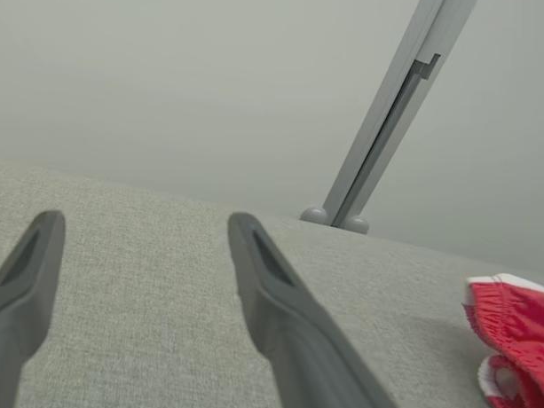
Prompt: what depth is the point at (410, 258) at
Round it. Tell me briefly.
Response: 42cm.

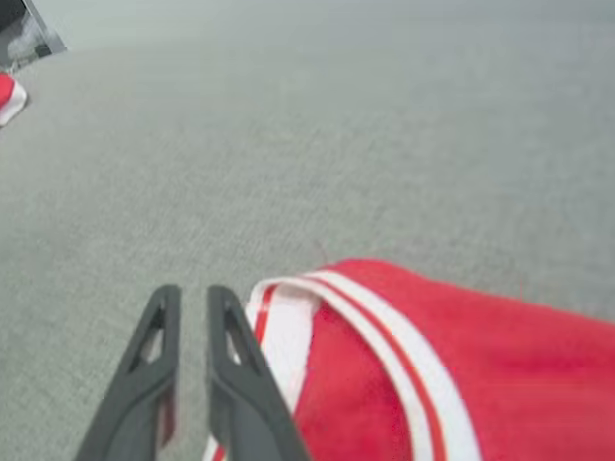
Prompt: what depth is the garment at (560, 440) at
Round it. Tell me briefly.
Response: 12cm.

